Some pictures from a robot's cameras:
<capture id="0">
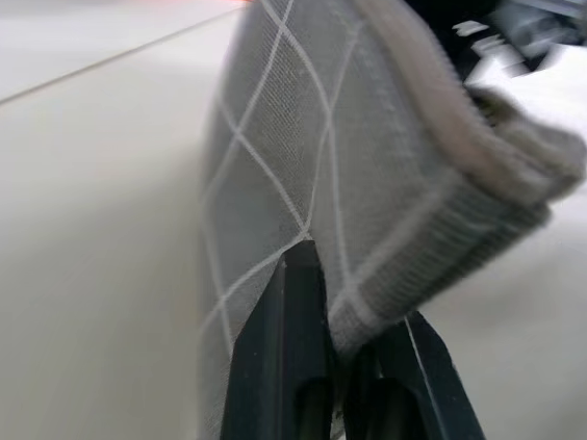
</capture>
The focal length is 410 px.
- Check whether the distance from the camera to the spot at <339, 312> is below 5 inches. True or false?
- true
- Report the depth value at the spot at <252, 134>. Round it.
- 5 inches
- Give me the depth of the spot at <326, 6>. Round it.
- 4 inches
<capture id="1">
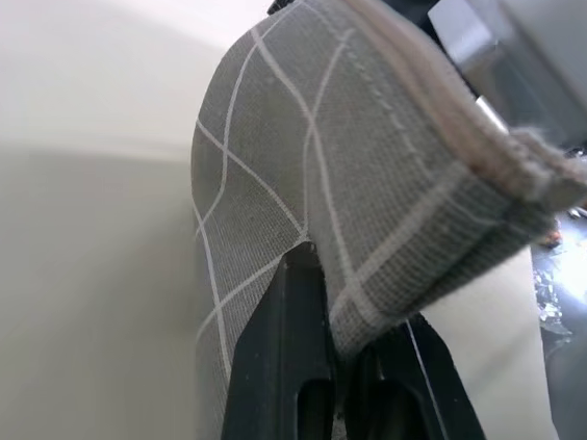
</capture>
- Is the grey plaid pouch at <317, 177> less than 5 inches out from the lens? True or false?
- true
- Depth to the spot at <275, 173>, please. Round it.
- 4 inches
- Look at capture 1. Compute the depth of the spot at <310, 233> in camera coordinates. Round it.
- 3 inches
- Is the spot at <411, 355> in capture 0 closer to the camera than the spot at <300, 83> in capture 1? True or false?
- true
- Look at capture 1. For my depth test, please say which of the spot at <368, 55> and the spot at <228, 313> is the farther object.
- the spot at <228, 313>
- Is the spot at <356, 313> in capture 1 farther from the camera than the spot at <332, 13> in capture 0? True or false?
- false
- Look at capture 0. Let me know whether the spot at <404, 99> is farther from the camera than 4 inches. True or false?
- false
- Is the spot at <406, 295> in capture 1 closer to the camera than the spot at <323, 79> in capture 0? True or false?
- true
